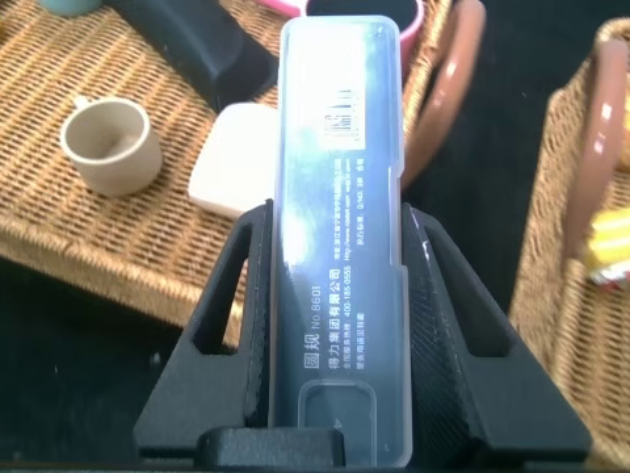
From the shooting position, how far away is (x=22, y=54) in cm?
34.8

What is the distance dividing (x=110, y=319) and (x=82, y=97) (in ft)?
0.606

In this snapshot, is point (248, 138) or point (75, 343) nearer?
point (75, 343)

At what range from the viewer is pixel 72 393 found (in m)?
0.233

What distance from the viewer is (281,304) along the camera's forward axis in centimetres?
10.4

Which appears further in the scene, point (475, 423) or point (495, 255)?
point (495, 255)

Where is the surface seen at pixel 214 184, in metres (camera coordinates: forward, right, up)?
(0.269, -0.064, 0.033)

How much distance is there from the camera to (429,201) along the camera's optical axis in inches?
12.03

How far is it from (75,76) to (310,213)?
0.323 meters

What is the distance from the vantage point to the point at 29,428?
222 millimetres

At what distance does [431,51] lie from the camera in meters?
0.276

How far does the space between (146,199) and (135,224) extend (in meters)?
0.020

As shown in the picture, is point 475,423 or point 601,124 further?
point 601,124

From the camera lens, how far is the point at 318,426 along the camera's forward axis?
0.319ft

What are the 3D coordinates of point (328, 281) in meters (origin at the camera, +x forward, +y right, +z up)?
(0.106, 0.003, -0.011)

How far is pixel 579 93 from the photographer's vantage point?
299mm

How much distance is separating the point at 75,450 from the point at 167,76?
27.2cm
